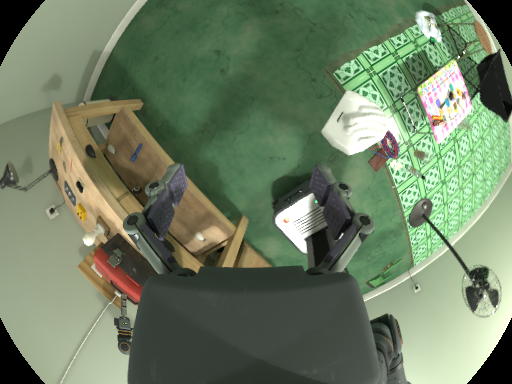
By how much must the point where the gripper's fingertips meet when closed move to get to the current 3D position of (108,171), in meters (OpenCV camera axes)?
(-0.739, -0.089, 0.500)

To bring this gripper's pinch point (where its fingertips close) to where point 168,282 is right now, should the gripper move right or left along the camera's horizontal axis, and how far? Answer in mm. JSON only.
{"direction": "left", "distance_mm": 22}

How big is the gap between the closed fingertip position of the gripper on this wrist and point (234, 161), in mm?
1103

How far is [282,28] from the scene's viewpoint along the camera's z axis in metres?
0.742

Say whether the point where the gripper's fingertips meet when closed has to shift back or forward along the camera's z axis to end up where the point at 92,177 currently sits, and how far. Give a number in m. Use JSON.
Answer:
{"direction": "forward", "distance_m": 0.367}

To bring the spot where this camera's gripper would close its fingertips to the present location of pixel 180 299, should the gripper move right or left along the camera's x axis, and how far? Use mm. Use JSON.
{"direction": "left", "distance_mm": 16}

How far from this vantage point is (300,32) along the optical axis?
2.417 feet

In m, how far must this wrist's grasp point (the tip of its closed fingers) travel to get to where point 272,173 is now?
1.080

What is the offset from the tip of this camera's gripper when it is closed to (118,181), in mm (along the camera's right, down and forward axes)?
(-685, -38, 531)

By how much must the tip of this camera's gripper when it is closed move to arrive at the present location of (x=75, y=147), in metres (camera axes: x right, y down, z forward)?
(-0.836, -0.193, 0.323)

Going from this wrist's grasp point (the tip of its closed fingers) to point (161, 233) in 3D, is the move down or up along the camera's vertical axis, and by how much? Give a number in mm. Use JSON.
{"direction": "down", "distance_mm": 41}

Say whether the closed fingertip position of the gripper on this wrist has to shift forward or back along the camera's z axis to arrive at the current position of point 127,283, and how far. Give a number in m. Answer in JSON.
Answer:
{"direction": "forward", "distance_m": 0.349}

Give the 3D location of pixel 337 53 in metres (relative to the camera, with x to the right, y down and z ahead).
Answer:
(0.521, -0.885, 0.759)

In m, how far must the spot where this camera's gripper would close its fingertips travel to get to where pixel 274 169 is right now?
1.069

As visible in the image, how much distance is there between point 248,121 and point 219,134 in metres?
0.227

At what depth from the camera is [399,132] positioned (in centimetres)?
88.6

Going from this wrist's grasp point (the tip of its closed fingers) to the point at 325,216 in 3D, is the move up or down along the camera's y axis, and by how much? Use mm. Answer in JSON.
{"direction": "down", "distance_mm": 32}

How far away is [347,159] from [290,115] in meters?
0.494

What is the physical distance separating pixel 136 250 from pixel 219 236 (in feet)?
2.200

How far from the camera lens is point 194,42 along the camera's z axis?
0.846 meters
